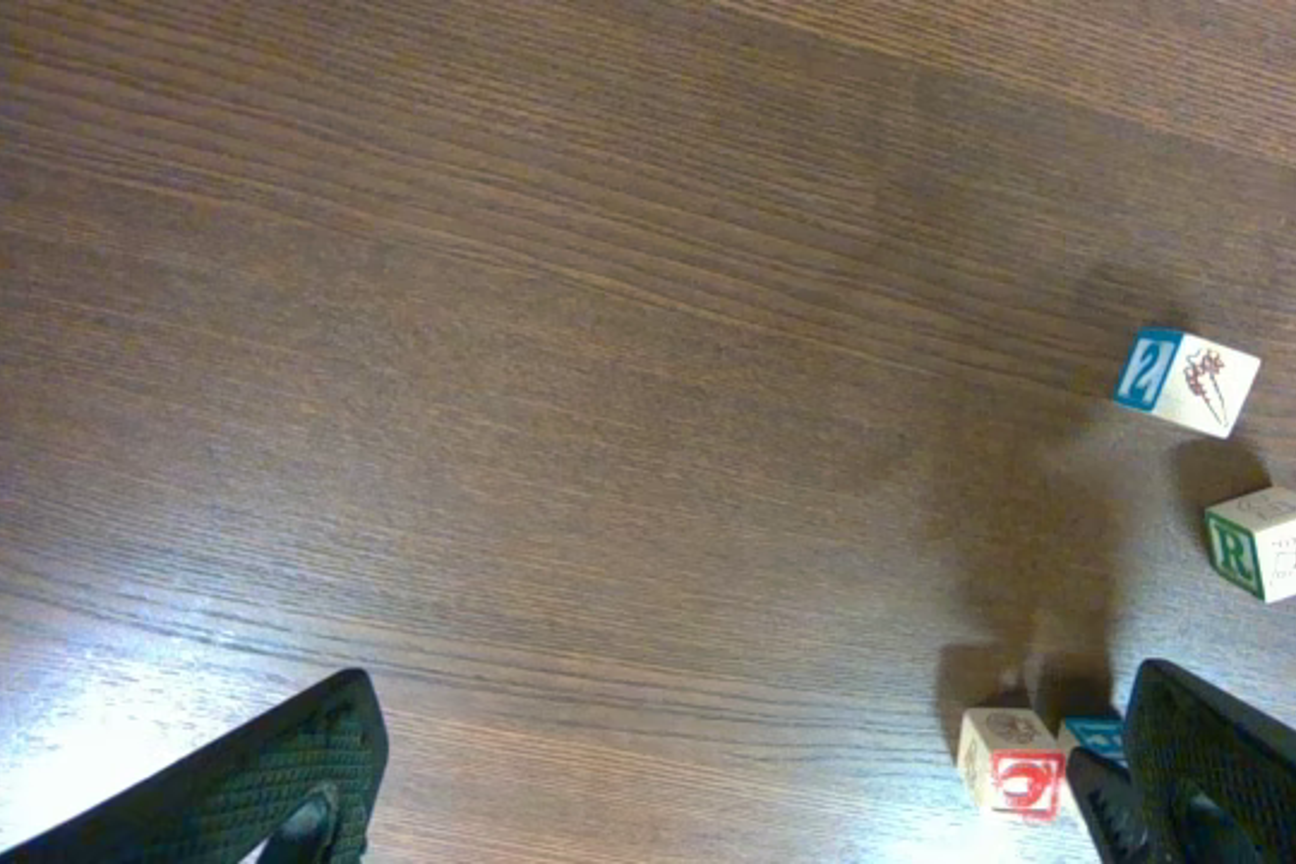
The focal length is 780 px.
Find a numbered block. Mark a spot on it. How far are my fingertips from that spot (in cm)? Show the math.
Where the fingertips would meet: pixel (751, 711), depth ~ 9.5 cm
Numbered block: pixel (1186, 380), depth ~ 26.8 cm
Forward = object depth - fingertip depth = 26.8 - 9.5 = 17.3 cm
Right of the fingertips ~ 14.9 cm
Down from the fingertips ~ -5.3 cm
Distance = sqrt(forward**2 + right**2 + down**2) = sqrt(17.3**2 + 14.9**2 + (-5.3)**2) = 23.4 cm
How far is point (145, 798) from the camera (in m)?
0.06
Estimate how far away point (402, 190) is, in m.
0.27
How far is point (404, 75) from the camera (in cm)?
26.3
